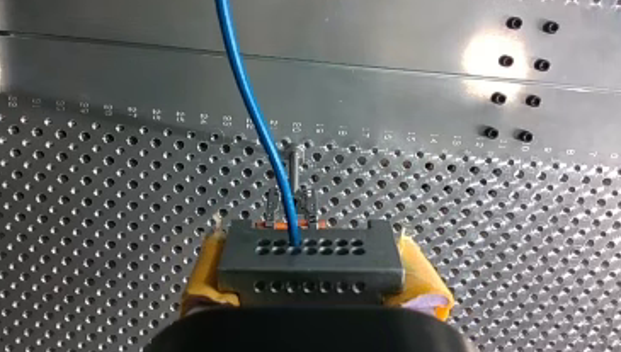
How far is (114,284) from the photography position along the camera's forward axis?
48.3cm

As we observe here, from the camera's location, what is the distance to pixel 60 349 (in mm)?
499

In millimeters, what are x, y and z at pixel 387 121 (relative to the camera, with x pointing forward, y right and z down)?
(441, 66, -47)

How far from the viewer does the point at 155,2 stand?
407 millimetres

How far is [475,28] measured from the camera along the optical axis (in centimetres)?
42.0

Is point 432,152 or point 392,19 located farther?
point 432,152

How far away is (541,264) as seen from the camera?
486mm

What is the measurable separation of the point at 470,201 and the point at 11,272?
42.8cm

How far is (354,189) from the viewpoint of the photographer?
459mm

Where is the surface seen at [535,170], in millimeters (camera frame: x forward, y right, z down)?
(457, 198, -4)

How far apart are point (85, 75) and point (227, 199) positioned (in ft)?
0.512

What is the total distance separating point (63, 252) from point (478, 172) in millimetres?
383

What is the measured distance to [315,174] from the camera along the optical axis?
17.87 inches

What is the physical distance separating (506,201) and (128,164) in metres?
0.338

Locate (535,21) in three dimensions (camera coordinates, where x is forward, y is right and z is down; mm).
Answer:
(419, 181, -125)

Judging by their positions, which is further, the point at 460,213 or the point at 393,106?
the point at 460,213

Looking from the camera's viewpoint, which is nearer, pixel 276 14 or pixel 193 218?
pixel 276 14

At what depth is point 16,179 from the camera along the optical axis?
448 mm

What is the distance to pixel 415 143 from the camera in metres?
0.447

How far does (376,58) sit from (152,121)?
19.7cm

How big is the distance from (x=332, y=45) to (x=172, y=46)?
0.131 metres
